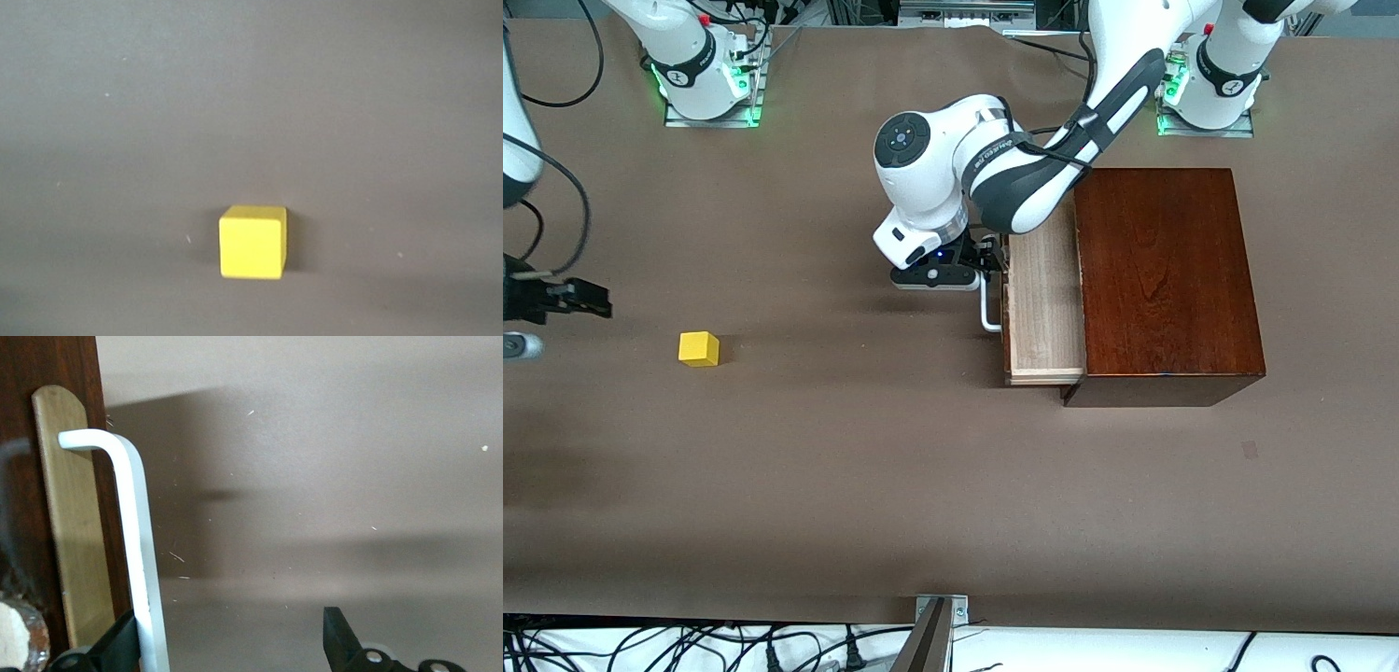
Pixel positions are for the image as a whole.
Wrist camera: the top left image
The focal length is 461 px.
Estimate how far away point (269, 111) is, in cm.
39.2
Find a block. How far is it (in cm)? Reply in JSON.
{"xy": [251, 241], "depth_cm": 37.0}
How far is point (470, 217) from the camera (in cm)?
40.5
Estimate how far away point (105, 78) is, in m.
0.393
